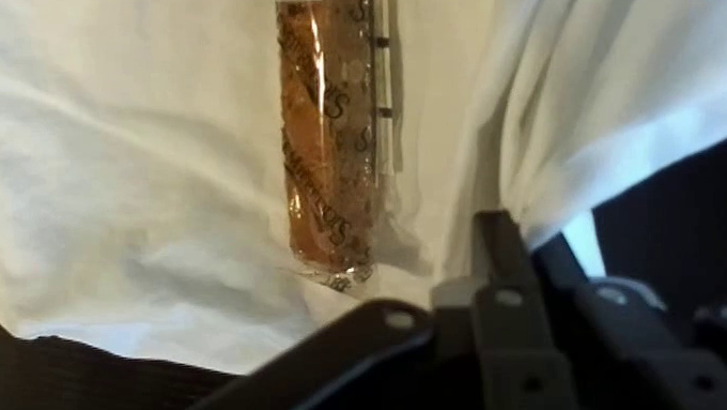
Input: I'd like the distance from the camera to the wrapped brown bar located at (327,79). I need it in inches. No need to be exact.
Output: 10 inches.
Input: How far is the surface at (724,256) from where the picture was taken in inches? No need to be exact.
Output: 11 inches.
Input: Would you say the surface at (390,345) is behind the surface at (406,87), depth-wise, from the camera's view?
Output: No.
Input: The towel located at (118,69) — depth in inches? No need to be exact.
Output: 12 inches.
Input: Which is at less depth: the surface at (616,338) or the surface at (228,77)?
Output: The surface at (616,338).
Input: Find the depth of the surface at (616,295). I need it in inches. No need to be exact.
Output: 5 inches.
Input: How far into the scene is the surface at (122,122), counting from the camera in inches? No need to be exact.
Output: 13 inches.
